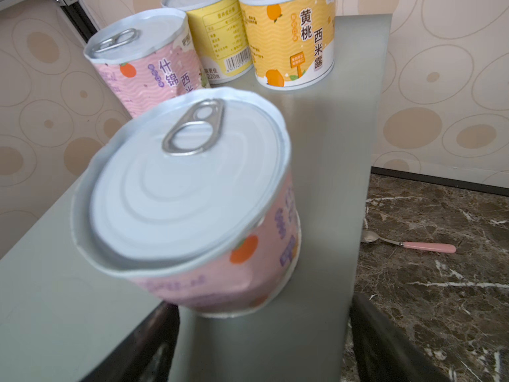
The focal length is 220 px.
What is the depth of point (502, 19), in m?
0.307
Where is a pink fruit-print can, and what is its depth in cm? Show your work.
Position in the image: (141, 53)
Opposite edges: (103, 78), (192, 41)
Size in pixels = √((192 - 103)² + (78 - 41)²) = 96 px
Physical size ≈ 6.5 cm
Distance from the camera = focal length · physical size / size in pixels = 220 · 6.5 / 96 = 14.9 cm
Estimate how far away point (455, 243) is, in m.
0.425
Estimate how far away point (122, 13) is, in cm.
51.6
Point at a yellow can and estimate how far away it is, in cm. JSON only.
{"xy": [287, 12], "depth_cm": 15.1}
